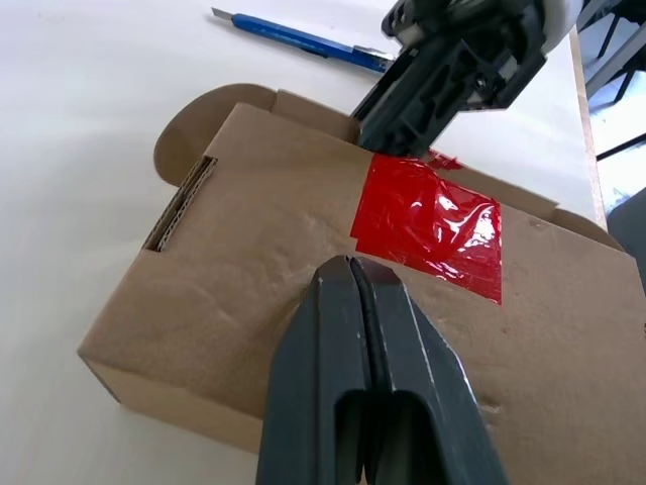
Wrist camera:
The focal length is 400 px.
1. How far does the red tape at pixel (428, 223) lie from the point of view of this shot? Use cm. A rough figure will do.
About 12 cm.
2. how far apart the blue cutter at pixel (303, 40) and the red tape at pixel (428, 223)
Use cm. A rough figure will do.
About 20 cm.
3. What depth would a depth sensor at the camera report for the blue cutter at pixel (303, 40)? Use cm. A rough figure will do.
About 26 cm.
4. what depth is the spot at pixel (584, 232) at
Use cm. A rough figure will do.
About 15 cm.
5. Compute the depth of the spot at pixel (332, 226) in camera coordinates. Use cm. A rough figure will do.
About 11 cm.
6. Looking at this photo, what's the depth of the spot at pixel (211, 212)? Use cm. A rough figure will do.
About 11 cm.
